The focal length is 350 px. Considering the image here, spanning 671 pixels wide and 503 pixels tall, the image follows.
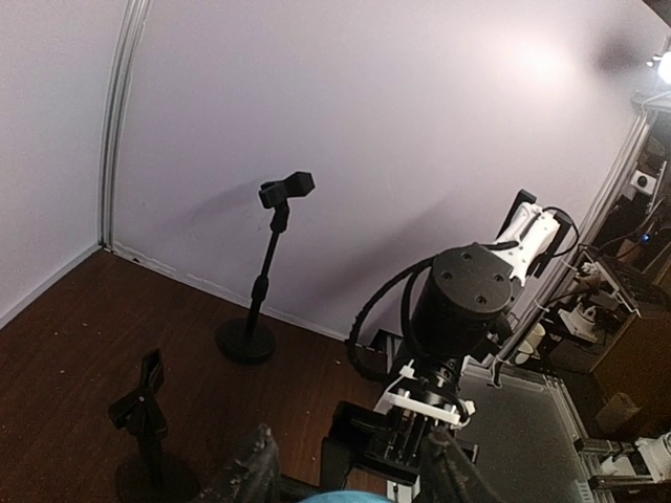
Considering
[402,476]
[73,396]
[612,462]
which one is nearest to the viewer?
[402,476]

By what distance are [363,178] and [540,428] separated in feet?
2.254

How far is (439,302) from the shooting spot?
0.212 meters

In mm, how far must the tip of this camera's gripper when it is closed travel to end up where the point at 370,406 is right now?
557

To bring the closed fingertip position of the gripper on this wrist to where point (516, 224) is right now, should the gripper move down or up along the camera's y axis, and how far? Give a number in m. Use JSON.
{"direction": "up", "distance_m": 0.102}

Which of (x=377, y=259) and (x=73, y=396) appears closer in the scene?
(x=73, y=396)

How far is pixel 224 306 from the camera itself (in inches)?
27.56

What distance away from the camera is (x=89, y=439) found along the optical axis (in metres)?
0.356

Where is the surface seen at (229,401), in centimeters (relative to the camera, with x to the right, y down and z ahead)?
(-18.5, 22.2, 51.3)

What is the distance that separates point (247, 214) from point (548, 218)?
0.549 m

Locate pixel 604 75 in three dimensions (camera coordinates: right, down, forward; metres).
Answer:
(0.508, -0.365, 0.496)

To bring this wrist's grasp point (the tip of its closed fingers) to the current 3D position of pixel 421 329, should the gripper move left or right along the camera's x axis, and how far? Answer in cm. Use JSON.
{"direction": "right", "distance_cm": 5.3}

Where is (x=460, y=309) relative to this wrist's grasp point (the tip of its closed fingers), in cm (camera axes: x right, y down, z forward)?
(6.8, -2.5, 10.8)

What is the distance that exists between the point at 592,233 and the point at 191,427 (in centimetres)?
82.8

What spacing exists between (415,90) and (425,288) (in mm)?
470

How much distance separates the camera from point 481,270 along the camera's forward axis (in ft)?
0.732

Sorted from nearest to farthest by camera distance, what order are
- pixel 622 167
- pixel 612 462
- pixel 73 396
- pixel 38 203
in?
pixel 73 396 < pixel 38 203 < pixel 622 167 < pixel 612 462

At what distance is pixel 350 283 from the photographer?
748mm

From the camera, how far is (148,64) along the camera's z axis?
56.2 cm

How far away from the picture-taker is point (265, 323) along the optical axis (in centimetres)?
70.1

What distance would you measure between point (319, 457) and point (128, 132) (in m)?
0.733

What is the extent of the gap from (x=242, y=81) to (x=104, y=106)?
1.030ft

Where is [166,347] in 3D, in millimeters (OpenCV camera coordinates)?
(-312, 148, 551)

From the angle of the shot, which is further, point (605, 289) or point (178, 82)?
point (605, 289)

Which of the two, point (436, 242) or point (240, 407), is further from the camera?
point (436, 242)

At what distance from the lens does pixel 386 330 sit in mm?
806

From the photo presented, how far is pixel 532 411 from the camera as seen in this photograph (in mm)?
720
